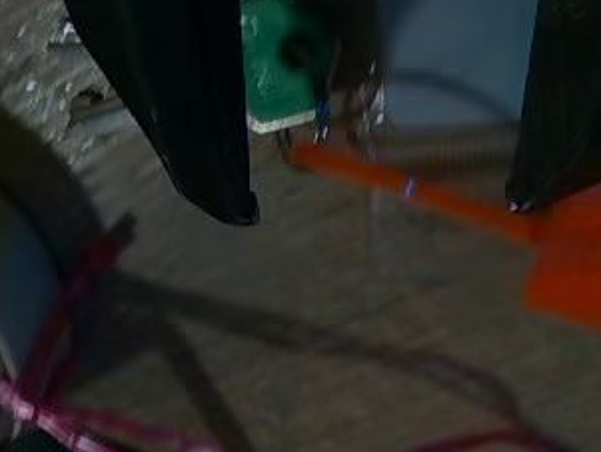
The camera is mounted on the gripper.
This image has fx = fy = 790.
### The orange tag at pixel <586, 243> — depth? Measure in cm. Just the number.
15

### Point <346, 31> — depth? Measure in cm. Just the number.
14

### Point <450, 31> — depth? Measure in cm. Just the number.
14

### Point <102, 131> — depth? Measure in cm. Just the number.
16

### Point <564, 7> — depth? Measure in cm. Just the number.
9

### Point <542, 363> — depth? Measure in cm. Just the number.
17

